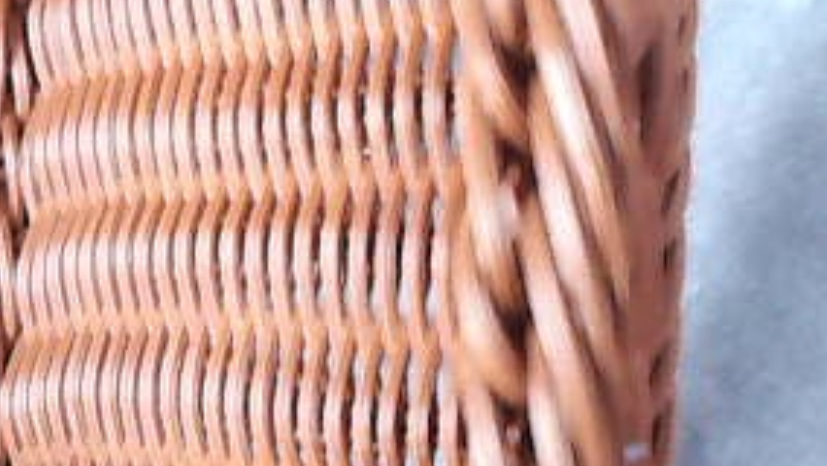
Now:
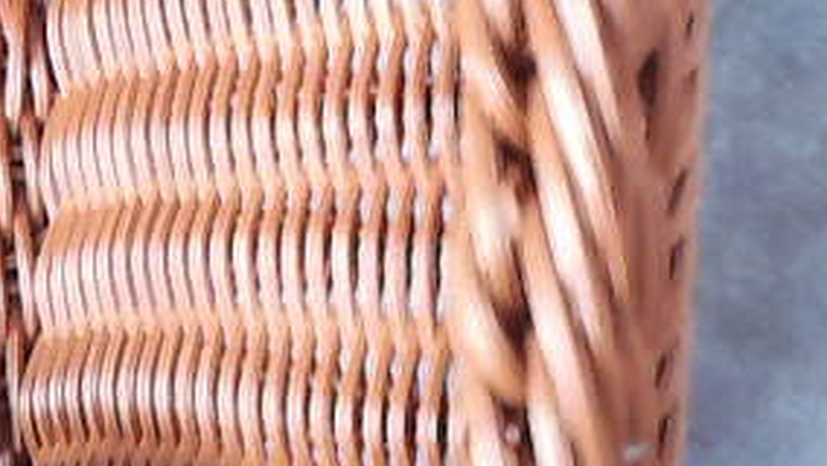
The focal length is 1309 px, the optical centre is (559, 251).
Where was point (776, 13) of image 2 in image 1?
hidden
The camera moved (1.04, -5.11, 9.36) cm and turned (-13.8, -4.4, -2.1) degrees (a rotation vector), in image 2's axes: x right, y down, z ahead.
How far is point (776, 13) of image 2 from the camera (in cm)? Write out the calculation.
In image 1: hidden, so can't triangulate
Estimated depth ~ 31.3 cm
